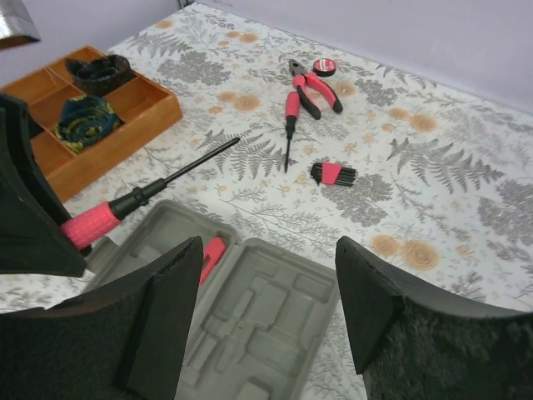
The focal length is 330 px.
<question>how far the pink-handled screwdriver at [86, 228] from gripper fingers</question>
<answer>5.9 inches</answer>
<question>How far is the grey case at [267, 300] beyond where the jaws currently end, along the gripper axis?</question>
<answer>2.3 inches</answer>
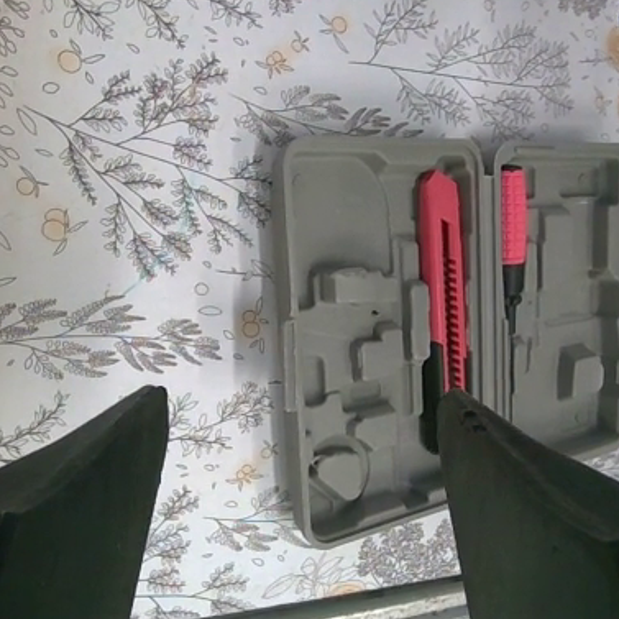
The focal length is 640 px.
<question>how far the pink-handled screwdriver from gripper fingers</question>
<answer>10.0 inches</answer>
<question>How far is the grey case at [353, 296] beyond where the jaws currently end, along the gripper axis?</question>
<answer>5.1 inches</answer>
